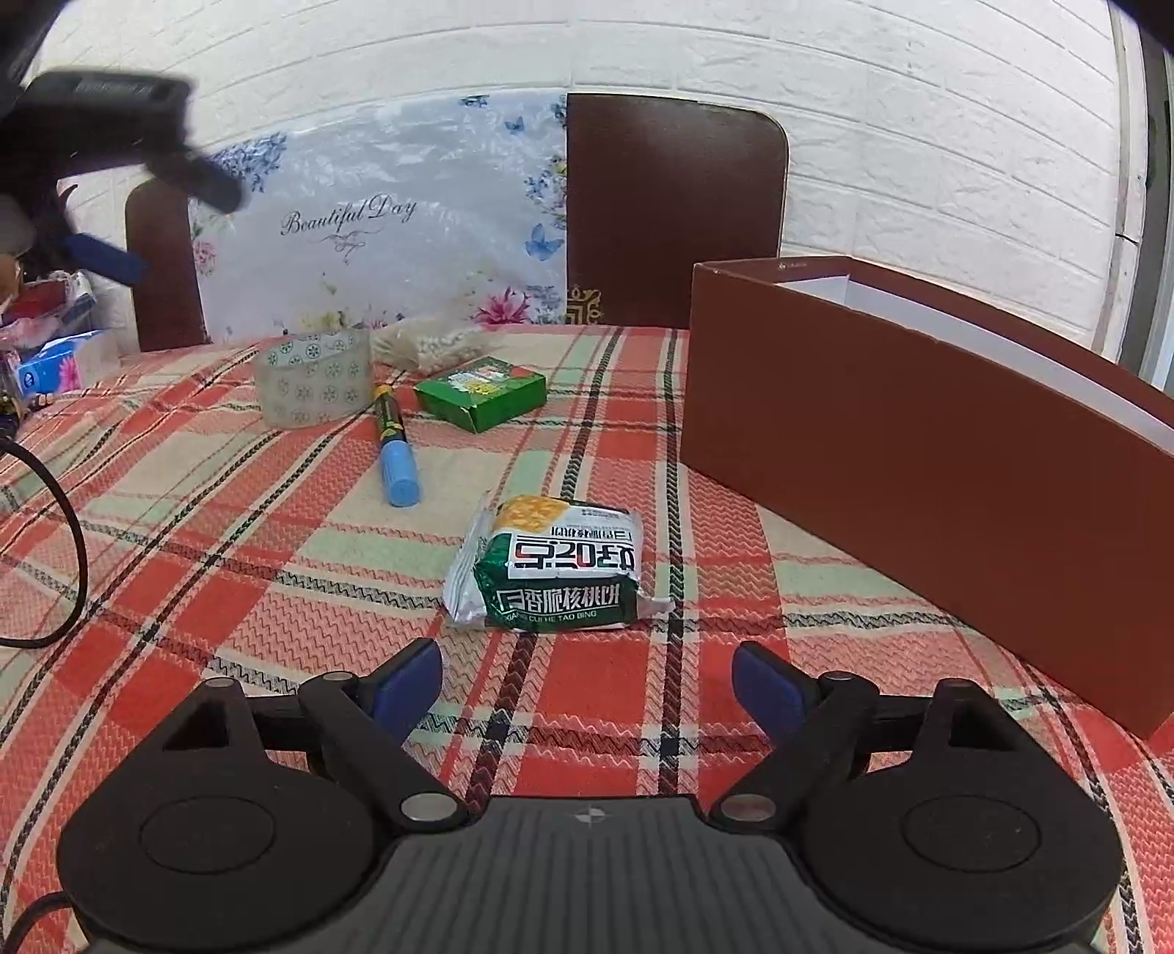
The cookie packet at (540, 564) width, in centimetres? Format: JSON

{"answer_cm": 6.6}

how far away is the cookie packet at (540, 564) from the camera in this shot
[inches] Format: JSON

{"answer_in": 7.1}

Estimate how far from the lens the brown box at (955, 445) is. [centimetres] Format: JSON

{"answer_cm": 16.6}

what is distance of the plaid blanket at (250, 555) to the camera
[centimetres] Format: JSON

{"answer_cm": 20.9}

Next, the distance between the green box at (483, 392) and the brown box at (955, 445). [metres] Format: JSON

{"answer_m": 0.259}

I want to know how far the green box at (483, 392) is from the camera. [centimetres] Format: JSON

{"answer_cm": 32.3}

